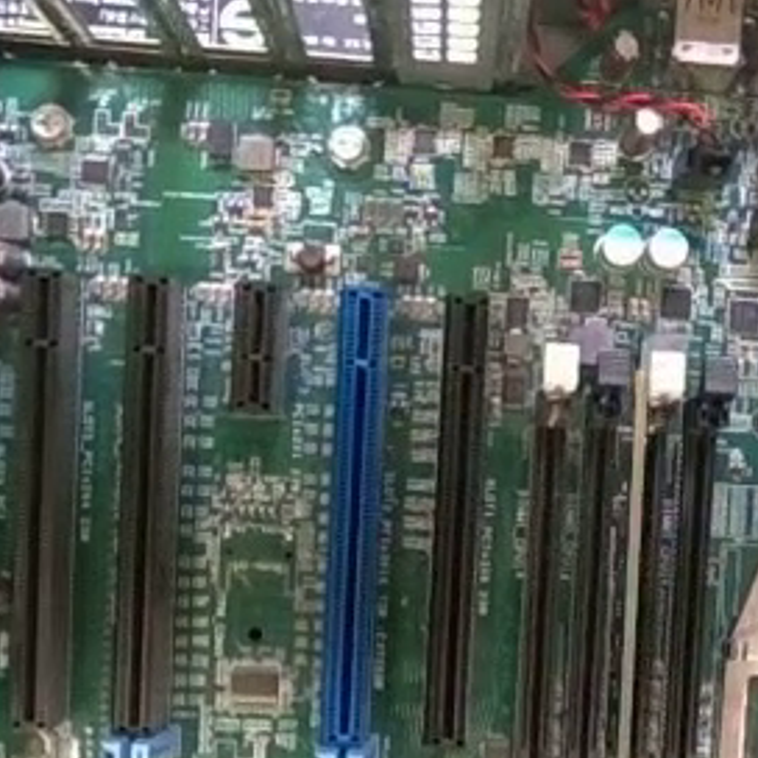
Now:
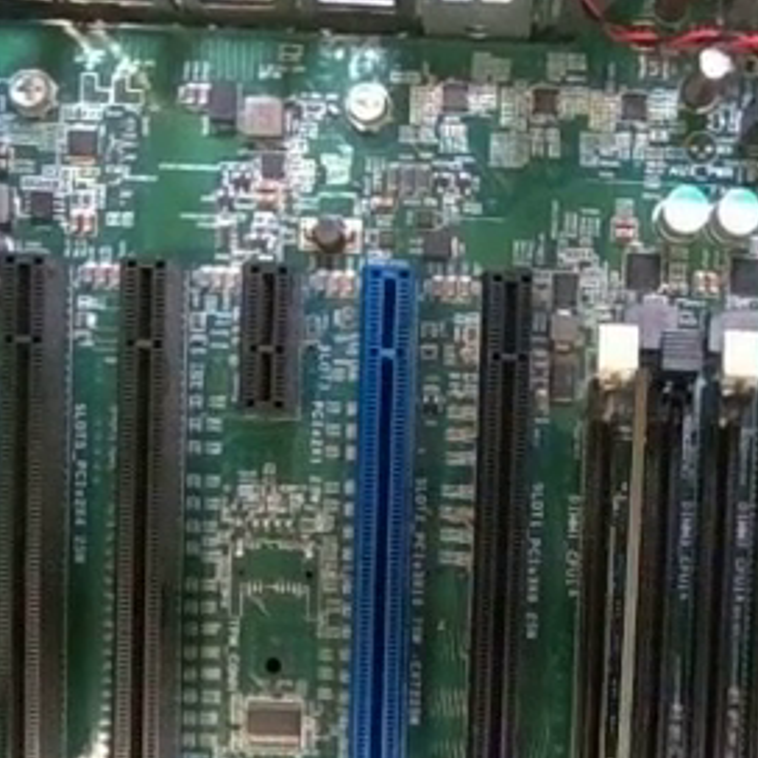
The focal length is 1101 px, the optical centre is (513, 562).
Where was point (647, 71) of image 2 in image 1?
[592, 123]
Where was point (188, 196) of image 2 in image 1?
[187, 221]
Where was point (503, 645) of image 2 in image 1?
[457, 619]
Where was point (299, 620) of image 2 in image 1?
[279, 595]
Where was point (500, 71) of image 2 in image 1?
[464, 119]
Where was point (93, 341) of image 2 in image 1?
[101, 346]
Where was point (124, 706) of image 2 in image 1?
[123, 668]
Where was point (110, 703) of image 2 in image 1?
[110, 665]
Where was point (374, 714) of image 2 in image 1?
[344, 678]
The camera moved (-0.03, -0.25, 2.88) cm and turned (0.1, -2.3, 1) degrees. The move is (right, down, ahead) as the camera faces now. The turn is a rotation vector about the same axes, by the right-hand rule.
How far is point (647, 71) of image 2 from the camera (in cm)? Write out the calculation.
In image 1: (592, 123)
Lens distortion: small
With the camera's turn undone = (592, 123) rotated by (-0.1, 2.3, -1) degrees = (629, 122)
Disparity in y = 122 - 71 = 51 px
Pixels from centre = 122 - 562 = -440 px
Depth = (focal length * move down - pixels from centre * move ahead) / disparity = (1101 * (-0.25) - (-440) * 2.88) / 51 = (-275.25 - (-1267.2)) / 51 = 991.95 / 51 = 19.4 cm
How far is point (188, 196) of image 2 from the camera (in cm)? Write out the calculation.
In image 1: (187, 221)
Lens distortion: small
With the camera's turn undone = (187, 221) rotated by (-0.1, 2.3, -1) degrees = (229, 232)
Disparity in x = 229 - 188 = 41 px
Pixels from centre = 229 - 513 = -284 px
Depth = (focal length * move right - pixels from centre * move ahead) / disparity = (1101 * (-0.03) - (-284) * 2.88) / 41 = (-33.03 - (-817.92)) / 41 = 784.89 / 41 = 19.1 cm
